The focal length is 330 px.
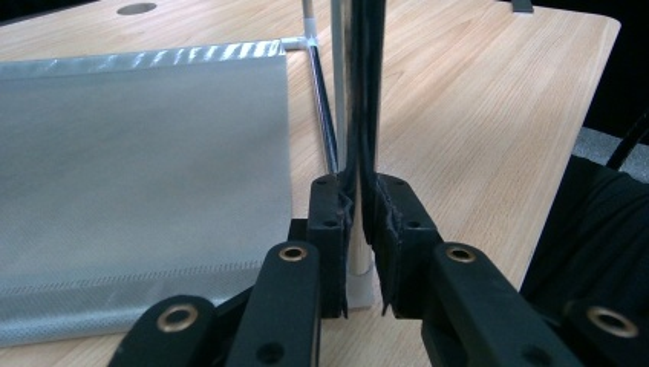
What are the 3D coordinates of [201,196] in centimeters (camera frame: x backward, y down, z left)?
(-18.6, 0.7, 6.9)

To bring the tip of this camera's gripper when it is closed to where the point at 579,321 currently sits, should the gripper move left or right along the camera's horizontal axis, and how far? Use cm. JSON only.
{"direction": "right", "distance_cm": 3.4}

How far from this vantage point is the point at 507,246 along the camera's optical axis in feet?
0.508

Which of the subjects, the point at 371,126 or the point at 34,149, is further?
the point at 34,149

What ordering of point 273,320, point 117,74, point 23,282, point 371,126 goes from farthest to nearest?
point 117,74
point 23,282
point 371,126
point 273,320

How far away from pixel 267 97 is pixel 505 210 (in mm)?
184

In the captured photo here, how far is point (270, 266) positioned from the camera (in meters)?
0.067

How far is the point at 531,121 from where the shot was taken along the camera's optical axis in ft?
0.739

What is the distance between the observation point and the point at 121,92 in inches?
10.89

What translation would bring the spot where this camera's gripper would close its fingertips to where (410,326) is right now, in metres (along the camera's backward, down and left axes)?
(-0.015, 0.048, -0.024)

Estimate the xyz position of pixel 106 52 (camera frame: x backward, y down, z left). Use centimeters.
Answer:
(-33.8, -13.5, 22.4)

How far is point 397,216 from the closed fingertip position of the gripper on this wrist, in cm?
3.1

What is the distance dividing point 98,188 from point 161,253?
7.0cm

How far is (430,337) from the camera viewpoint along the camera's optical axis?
7.5 centimetres

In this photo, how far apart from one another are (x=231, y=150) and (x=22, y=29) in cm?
39.2

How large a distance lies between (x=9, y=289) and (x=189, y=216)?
81 mm

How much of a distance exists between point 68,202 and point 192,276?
99 millimetres

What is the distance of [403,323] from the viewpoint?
0.130 meters

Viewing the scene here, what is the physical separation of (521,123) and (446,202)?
0.321ft

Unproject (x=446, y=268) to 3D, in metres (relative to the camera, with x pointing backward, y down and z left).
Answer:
(-0.068, 0.017, -0.025)

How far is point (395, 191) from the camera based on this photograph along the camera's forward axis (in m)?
0.095

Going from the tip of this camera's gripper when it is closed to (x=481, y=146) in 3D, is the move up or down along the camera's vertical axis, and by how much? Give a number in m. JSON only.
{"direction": "up", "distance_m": 0.031}

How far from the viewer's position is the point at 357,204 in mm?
95

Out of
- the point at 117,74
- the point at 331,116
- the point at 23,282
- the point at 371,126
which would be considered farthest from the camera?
the point at 117,74

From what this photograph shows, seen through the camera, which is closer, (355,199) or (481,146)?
(355,199)

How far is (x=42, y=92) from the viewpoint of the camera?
28.2 cm
